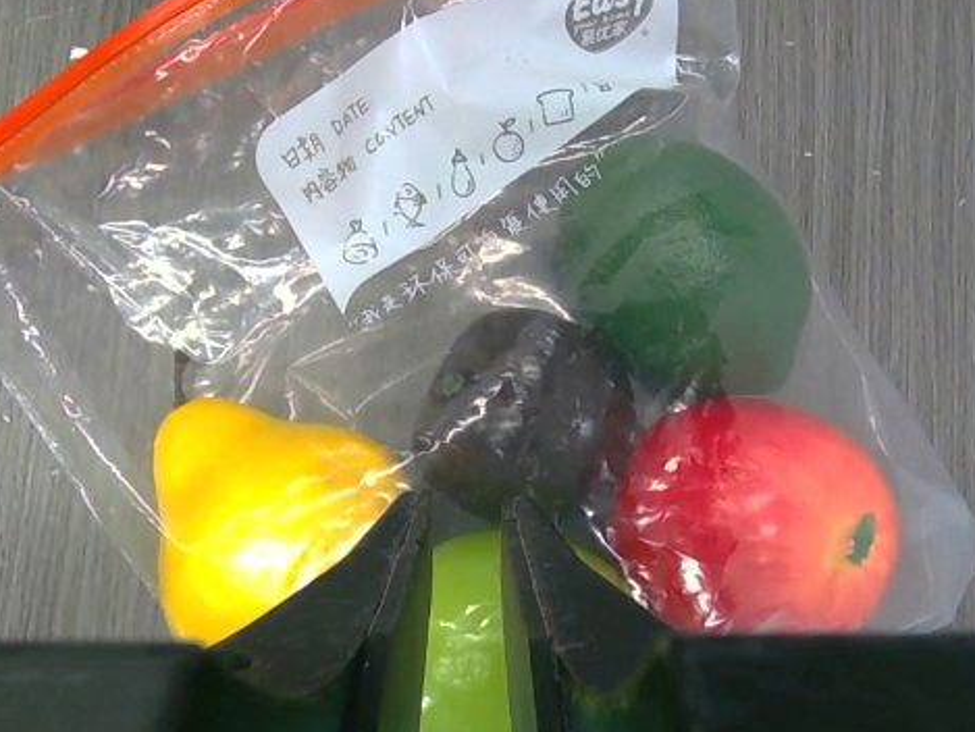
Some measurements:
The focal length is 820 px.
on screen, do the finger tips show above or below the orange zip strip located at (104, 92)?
The finger tips appear below the orange zip strip located at (104, 92) in the image.
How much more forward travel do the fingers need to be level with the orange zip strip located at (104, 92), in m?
About 0.125 meters along the axis.
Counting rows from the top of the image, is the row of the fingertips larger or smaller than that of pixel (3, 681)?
The row number is smaller for the fingertips.
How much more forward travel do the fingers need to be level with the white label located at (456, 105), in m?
About 0.131 meters along the axis.
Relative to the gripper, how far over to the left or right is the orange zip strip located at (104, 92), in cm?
Roughly 9.8 centimeters left.
